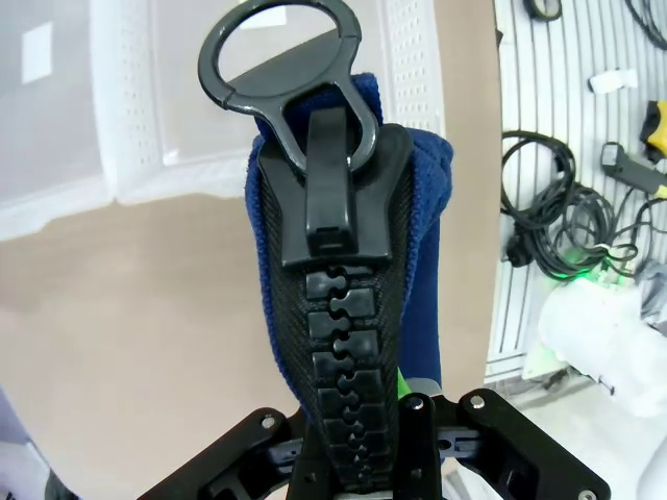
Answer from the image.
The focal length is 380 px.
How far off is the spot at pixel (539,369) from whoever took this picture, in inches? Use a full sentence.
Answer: The spot at pixel (539,369) sits 22 inches from the camera.
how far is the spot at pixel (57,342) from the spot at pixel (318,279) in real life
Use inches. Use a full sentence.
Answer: The real-world distance between the spot at pixel (318,279) and the spot at pixel (57,342) is approximately 15 inches.
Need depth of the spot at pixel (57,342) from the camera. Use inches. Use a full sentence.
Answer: The distance from the camera to the spot at pixel (57,342) is 12 inches.
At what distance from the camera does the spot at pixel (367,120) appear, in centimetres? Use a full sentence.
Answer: Relative to the camera, the spot at pixel (367,120) sits at a depth of 8 centimetres.
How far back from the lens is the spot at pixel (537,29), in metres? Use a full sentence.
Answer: The spot at pixel (537,29) lies at roughly 0.40 metres from the camera.
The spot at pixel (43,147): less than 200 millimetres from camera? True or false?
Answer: false
